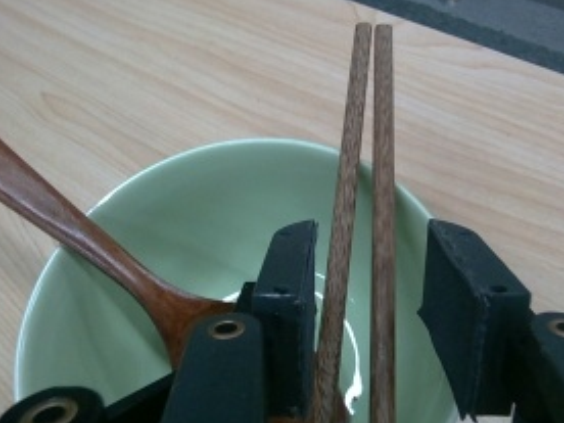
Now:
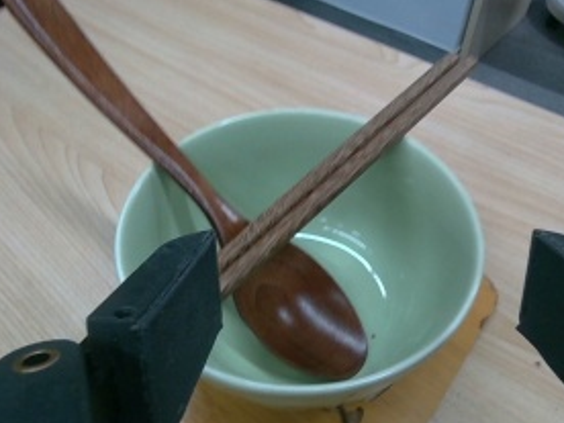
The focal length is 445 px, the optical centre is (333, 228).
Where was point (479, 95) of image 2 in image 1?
[470, 57]
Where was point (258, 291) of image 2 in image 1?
hidden
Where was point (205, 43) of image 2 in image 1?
[151, 24]
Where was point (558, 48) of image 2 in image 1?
out of view
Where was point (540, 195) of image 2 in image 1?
[545, 184]
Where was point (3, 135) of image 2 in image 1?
out of view
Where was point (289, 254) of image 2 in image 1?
hidden
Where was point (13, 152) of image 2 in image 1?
out of view
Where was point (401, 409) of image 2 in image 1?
out of view
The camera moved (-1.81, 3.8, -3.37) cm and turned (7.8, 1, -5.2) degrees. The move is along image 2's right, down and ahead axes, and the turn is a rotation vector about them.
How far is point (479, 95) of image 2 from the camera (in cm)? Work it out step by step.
In image 1: (470, 57)
Lens distortion: small
Without the rotation = (470, 57) rotated by (-7.8, -1, 5.2) degrees = (468, 136)
Shift in y = 136 - 95 = 41 px
Pixels from centre = 136 - 228 = -92 px
Depth = (focal length * move down - pixels from centre * move ahead) / shift = (445 * 3.8 - (-92) * (-3.37)) / 41 = (1691 - 310.04) / 41 = 1380.96 / 41 = 33.7 cm
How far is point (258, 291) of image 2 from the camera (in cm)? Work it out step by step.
In image 1: hidden, so can't triangulate
Estimated depth: about 16.6 cm
